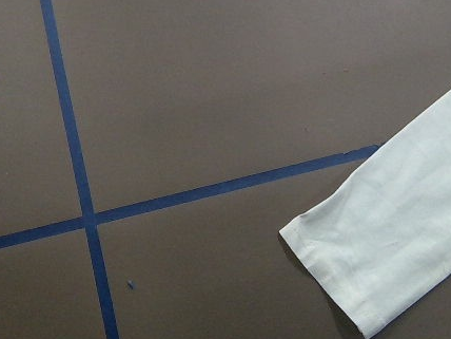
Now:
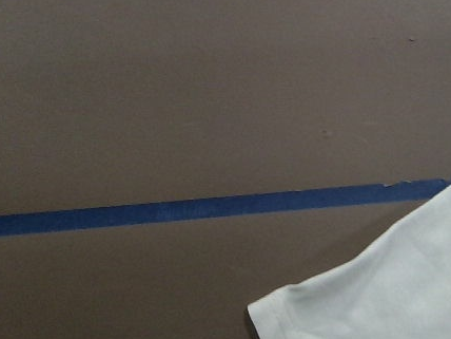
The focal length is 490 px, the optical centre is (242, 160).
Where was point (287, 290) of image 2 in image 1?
[299, 217]
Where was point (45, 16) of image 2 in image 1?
[137, 89]
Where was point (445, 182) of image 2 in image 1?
[377, 146]
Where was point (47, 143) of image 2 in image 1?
[151, 159]
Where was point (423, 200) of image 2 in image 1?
[366, 157]
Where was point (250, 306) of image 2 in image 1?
[280, 230]
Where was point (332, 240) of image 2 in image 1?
[319, 187]
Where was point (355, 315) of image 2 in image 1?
[339, 226]
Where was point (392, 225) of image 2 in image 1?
[351, 174]
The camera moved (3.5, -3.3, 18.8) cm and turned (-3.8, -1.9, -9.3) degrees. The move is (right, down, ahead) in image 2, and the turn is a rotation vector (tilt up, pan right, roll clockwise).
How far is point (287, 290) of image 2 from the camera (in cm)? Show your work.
In image 1: (299, 217)
Lens distortion: small
Corrected for the turn = (299, 217) rotated by (3.8, 1.9, 9.3) degrees = (308, 194)
Parallax in y = 194 − 290 = -96 px
Pixels from centre = 194 − 160 = 34 px
Depth = (focal length × move down − pixels from centre × move ahead) / parallax = (490 × (-3.3) − 34 × 18.8) / (-96) = (-1617 − 639.2) / (-96) = -2256.2 / (-96) = 23.5 cm
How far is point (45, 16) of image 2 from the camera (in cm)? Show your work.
In image 1: (137, 89)
Lens distortion: small
Corrected for the turn = (137, 89) rotated by (3.8, 1.9, 9.3) degrees = (168, 41)
Parallax in x = 168 − 45 = 123 px
Pixels from centre = 168 − 242 = -74 px
Depth = (focal length × move right − pixels from centre × move ahead) / parallax = (490 × 3.5 − (-74) × 18.8) / 123 = (1715 − (-1391.2)) / 123 = 3106.2 / 123 = 25.3 cm
